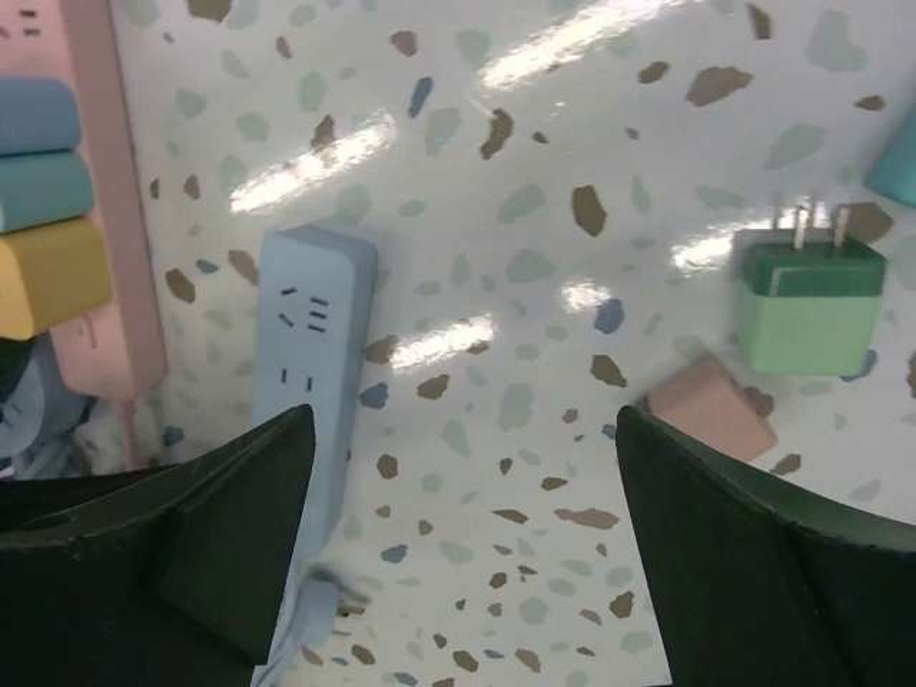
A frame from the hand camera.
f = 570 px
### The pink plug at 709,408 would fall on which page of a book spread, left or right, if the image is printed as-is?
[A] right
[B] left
[A]

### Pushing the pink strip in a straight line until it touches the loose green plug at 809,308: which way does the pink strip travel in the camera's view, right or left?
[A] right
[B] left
[A]

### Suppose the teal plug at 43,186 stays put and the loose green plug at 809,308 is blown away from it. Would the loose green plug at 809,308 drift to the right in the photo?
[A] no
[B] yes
[B]

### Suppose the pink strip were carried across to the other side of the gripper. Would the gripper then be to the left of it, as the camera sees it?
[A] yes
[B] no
[A]

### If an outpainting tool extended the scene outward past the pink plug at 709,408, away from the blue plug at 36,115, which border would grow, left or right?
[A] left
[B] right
[B]

